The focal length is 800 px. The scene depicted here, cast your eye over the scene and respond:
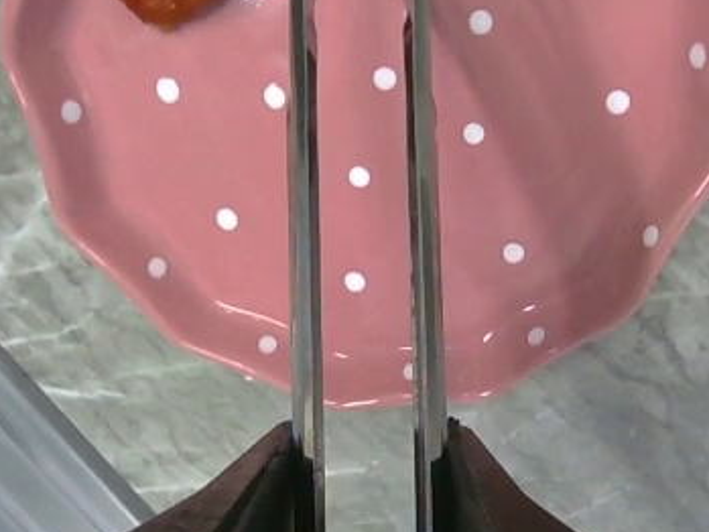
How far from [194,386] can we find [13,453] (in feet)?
0.277

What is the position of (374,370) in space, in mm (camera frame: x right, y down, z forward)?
(7, 34, 255)

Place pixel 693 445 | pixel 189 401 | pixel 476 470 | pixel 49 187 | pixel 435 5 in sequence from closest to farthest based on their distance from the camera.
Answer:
pixel 476 470 → pixel 435 5 → pixel 49 187 → pixel 693 445 → pixel 189 401

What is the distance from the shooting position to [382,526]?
0.299 metres

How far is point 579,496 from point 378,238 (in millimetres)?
123

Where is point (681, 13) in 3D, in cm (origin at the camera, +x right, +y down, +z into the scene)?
(8.5, -6.5, 20.8)

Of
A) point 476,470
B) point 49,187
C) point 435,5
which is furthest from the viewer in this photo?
point 49,187

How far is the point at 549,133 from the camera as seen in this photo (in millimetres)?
227

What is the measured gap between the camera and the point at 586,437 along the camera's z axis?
0.891 ft

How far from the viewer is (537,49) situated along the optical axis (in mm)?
220

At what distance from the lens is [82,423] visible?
30.2cm

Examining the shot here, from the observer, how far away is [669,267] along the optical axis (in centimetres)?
24.5

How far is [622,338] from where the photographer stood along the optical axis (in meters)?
0.256

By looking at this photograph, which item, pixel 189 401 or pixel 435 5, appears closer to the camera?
pixel 435 5

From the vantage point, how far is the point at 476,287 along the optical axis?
0.246 m

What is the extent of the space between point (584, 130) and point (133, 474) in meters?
0.208

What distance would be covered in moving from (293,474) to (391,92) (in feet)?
0.426

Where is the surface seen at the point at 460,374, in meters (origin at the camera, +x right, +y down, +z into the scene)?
(0.033, 0.034, 0.248)

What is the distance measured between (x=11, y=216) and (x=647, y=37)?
0.206m

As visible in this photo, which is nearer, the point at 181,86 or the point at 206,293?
the point at 181,86

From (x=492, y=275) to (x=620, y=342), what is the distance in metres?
0.051

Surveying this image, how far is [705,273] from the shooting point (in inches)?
9.59

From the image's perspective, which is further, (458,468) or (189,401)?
(189,401)
